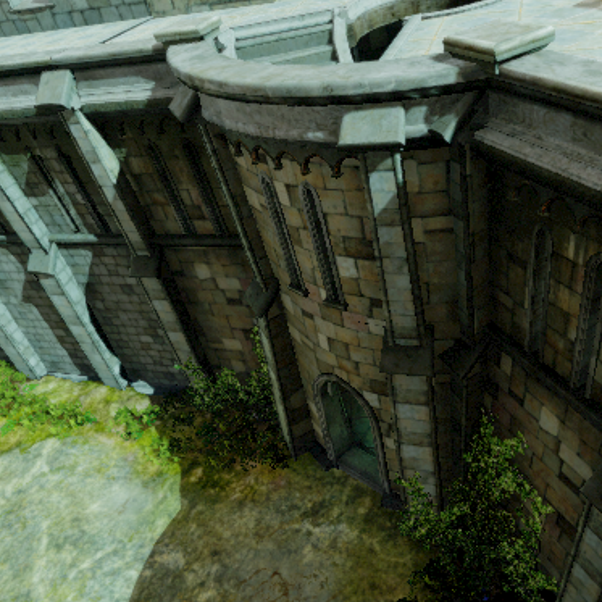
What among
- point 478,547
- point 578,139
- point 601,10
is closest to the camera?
point 578,139

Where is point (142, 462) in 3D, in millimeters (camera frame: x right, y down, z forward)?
(-4645, 4908, 16269)

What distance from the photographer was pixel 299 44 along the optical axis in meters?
10.8

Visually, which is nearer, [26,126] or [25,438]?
[26,126]

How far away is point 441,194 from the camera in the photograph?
760 centimetres

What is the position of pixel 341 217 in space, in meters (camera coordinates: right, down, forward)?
(0.71, -1.37, 8.55)

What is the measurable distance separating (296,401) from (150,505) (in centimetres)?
518

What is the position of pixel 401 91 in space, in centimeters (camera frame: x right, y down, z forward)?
(128, -262, 645)

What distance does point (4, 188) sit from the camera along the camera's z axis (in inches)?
585

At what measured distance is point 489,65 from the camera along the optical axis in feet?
19.4

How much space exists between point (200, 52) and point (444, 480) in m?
10.3

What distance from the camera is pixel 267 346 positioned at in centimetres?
1287

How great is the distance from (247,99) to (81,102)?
6.16 meters

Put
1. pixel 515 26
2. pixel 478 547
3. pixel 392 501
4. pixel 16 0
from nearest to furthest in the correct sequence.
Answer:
pixel 515 26 < pixel 478 547 < pixel 392 501 < pixel 16 0

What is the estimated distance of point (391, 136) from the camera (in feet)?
21.6

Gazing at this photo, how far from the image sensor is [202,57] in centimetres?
923

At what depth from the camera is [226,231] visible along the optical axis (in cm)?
1357

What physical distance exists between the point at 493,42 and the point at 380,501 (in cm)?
1115

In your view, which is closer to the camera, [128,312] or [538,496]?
[538,496]

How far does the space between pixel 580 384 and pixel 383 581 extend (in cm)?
710

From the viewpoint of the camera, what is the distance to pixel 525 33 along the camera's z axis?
5.80 meters

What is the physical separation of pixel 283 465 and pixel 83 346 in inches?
311

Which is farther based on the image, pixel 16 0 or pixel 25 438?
pixel 25 438
